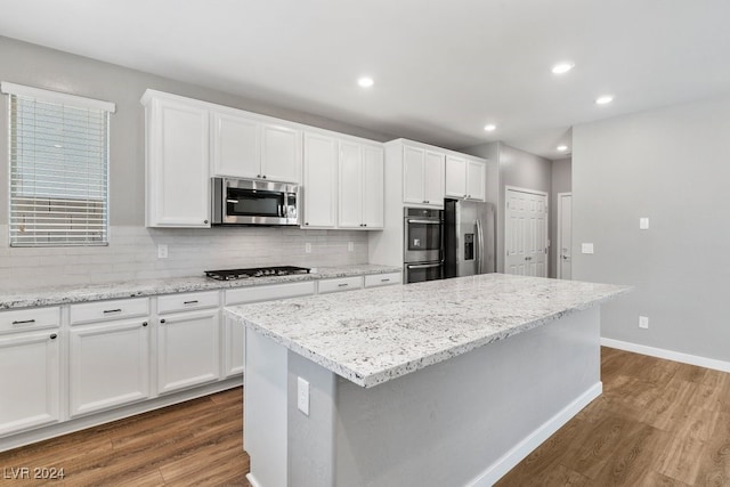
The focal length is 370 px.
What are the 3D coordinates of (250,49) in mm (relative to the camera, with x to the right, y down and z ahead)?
(-845, -1429, 2717)

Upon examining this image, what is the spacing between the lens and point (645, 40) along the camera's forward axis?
8.37ft

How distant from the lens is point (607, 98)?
3643mm

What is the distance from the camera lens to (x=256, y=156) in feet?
11.1

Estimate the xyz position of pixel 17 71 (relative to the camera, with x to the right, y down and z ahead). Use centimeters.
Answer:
(-244, -121, 259)

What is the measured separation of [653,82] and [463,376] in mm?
3324

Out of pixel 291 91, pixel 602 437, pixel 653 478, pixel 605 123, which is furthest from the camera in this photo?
pixel 605 123

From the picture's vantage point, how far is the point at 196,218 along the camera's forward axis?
3.07 metres

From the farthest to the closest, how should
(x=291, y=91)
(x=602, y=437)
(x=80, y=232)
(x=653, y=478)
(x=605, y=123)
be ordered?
1. (x=605, y=123)
2. (x=291, y=91)
3. (x=80, y=232)
4. (x=602, y=437)
5. (x=653, y=478)

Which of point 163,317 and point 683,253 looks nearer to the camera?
point 163,317

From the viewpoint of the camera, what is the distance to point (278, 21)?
93.4 inches

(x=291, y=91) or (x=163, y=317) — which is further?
(x=291, y=91)

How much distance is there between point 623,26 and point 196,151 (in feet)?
10.5

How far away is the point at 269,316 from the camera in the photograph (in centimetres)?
167

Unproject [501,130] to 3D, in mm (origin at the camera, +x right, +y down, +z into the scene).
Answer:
(1787, -1480, 4832)

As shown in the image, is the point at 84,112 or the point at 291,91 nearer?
the point at 84,112

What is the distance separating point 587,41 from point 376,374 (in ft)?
9.23

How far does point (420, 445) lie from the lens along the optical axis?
5.01ft

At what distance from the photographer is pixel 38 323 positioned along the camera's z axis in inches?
88.0

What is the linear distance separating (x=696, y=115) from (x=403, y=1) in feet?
11.4

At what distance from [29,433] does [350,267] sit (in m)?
2.94

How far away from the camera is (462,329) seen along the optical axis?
4.83 feet

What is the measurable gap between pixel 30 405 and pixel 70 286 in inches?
31.3
